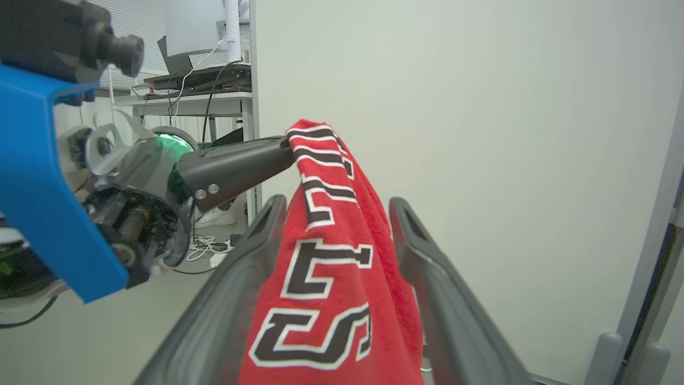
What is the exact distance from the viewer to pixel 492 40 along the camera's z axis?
52.6cm

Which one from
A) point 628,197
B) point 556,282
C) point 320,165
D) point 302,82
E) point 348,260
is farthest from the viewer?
point 302,82

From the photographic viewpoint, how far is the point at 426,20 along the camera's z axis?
574mm

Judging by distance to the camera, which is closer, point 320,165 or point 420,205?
point 320,165

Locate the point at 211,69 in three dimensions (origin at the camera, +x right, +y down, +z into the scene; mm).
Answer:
(-524, -501, 1069)

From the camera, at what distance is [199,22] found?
3.684 ft

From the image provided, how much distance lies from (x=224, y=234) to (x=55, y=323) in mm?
815

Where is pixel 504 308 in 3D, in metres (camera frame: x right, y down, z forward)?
(0.403, 0.286, 0.626)

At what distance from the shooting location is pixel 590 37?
0.454 metres

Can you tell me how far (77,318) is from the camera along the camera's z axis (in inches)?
34.87

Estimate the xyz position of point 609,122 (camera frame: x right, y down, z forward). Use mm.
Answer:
(512, -130, 468)

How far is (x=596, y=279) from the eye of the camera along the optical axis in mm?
529

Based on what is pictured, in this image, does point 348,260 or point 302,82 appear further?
point 302,82

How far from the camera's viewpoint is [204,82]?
3.695 ft

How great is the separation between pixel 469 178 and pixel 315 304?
59.9 centimetres

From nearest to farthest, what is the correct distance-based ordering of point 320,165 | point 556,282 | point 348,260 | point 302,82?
point 348,260 < point 320,165 < point 556,282 < point 302,82

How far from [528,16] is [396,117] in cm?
32.1

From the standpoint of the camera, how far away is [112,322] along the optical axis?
0.876 metres

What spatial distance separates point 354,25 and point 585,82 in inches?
20.00

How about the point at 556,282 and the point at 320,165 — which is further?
the point at 556,282

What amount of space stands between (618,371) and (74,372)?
4.514 ft

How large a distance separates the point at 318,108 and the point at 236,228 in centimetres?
123.8

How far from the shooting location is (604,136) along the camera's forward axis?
0.476 metres
